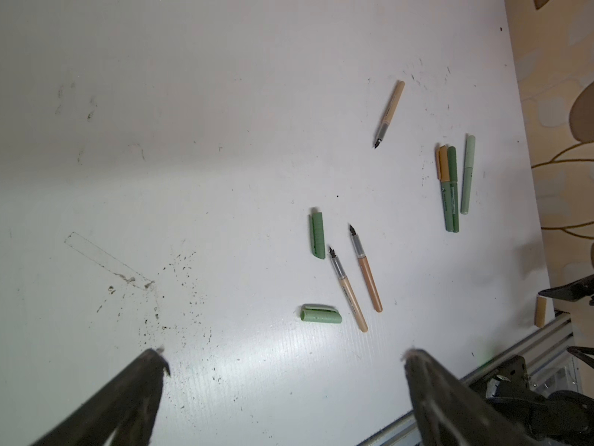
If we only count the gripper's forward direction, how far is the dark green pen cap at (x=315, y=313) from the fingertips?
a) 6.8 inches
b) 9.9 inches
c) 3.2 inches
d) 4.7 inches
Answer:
a
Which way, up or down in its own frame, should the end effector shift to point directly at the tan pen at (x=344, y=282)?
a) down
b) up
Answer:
a
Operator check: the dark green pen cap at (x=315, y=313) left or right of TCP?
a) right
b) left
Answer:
a
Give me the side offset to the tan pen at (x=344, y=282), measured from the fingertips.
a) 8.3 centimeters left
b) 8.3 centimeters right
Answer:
b
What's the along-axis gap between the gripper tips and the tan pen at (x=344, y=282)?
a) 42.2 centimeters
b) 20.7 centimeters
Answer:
b
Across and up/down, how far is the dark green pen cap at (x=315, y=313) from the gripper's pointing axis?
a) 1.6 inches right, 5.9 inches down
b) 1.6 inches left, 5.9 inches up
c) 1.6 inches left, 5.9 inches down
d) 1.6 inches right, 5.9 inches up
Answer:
a
